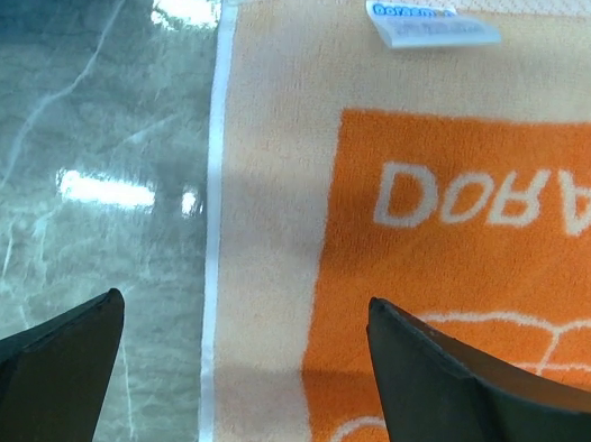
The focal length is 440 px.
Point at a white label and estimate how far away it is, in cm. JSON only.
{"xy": [406, 26], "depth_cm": 14.4}
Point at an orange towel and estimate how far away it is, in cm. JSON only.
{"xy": [444, 183], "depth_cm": 18.5}
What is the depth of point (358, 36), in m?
0.165
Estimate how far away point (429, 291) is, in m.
0.205
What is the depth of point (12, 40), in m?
0.163
